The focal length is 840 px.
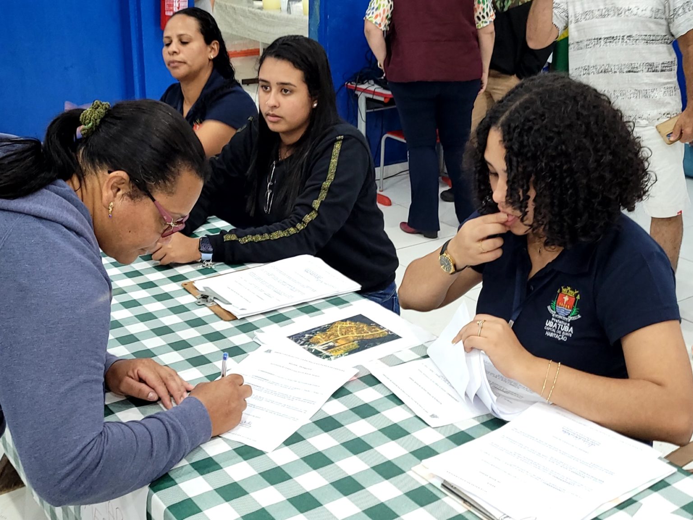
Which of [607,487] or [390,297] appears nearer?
[607,487]

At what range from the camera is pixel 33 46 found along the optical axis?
506cm

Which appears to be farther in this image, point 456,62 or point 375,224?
point 456,62

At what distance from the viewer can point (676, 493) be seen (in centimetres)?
124

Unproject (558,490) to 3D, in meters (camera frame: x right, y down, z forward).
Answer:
(0.30, 0.33, 1.22)

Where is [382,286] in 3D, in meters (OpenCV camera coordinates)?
(0.10, 0.08, 2.48)

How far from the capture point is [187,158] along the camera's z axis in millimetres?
1303

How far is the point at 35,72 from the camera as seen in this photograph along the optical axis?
5136 millimetres

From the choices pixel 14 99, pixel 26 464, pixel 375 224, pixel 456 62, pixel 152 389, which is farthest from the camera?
pixel 14 99

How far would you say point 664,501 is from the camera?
122cm

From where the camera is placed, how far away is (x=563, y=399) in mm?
1419

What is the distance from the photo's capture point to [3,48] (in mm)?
4962

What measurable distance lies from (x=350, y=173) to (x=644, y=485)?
129 cm

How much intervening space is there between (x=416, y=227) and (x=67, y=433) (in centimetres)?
361

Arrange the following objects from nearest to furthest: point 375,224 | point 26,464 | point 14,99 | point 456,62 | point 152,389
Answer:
point 26,464 < point 152,389 < point 375,224 < point 456,62 < point 14,99

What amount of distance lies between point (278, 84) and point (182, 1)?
3.19m

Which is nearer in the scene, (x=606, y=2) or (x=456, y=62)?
(x=606, y=2)

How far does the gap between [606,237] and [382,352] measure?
1.53ft

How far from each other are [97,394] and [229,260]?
3.40ft

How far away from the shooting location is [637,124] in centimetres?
339

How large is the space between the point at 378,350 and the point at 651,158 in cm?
219

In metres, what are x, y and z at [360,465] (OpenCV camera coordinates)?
(0.02, 0.31, 1.28)

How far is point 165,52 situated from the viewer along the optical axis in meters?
3.10
